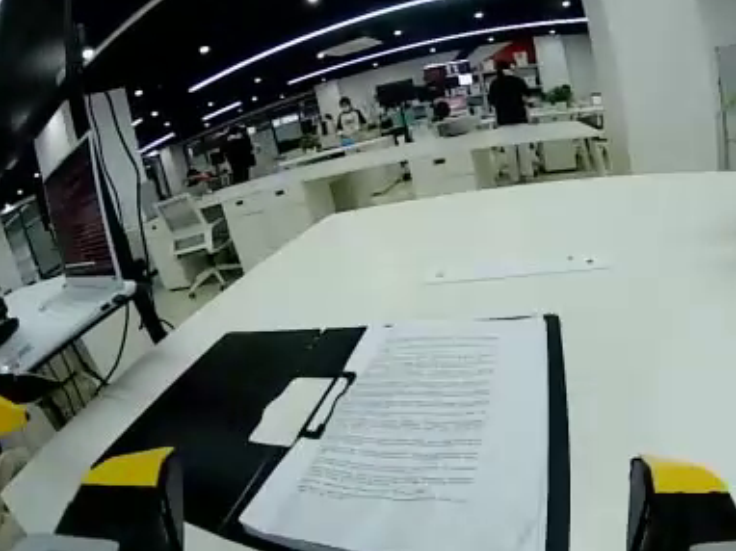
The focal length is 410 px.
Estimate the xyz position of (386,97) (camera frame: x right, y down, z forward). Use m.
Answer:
(0.238, -2.628, 5.588)

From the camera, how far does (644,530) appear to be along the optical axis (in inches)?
2.34

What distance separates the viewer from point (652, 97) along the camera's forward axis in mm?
1993

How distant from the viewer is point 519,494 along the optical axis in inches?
8.79

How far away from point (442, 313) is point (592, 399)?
242 mm

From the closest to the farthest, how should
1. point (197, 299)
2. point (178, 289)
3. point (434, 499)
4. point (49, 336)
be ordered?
point (434, 499)
point (49, 336)
point (197, 299)
point (178, 289)

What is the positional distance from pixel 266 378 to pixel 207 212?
3.231m

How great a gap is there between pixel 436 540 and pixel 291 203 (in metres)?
2.708

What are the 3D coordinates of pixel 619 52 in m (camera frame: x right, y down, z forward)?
(1.577, -1.457, 1.956)

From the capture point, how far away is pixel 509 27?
17.375ft

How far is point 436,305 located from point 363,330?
0.334 feet

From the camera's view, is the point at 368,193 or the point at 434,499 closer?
the point at 434,499

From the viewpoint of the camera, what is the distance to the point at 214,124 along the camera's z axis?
578.4 centimetres

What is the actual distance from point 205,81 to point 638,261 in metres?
6.342

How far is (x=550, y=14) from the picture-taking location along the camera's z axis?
5043mm

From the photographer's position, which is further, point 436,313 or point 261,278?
point 261,278

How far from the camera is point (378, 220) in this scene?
1.064 m

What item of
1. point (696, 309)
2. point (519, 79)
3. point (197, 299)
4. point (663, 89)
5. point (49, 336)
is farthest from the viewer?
point (519, 79)

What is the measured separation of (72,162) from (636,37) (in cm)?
290.9

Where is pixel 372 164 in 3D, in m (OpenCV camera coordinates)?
(0.027, -0.746, 2.671)

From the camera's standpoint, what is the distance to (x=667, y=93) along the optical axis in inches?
76.41

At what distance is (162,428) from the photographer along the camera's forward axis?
0.412 m

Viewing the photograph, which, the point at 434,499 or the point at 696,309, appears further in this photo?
the point at 696,309
